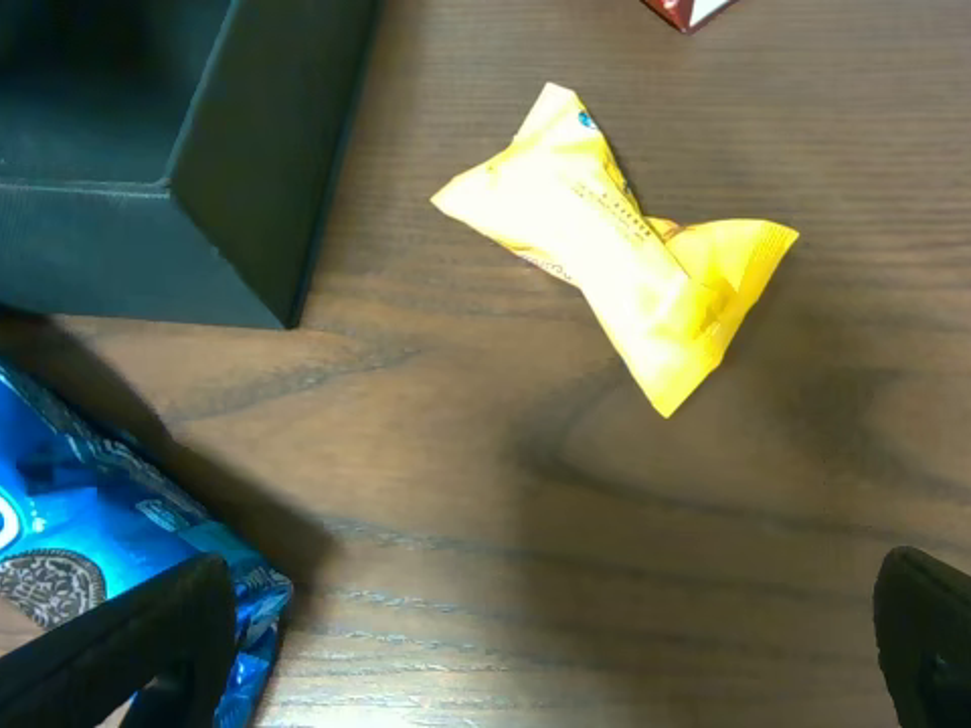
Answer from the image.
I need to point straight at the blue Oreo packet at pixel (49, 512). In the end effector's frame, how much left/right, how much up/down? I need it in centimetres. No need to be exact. 13 left and 3 down
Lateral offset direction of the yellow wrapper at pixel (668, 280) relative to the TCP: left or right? right
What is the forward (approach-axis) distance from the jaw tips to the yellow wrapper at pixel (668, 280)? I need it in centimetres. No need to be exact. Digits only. 11
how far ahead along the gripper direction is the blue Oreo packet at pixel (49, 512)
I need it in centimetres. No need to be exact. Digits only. 6
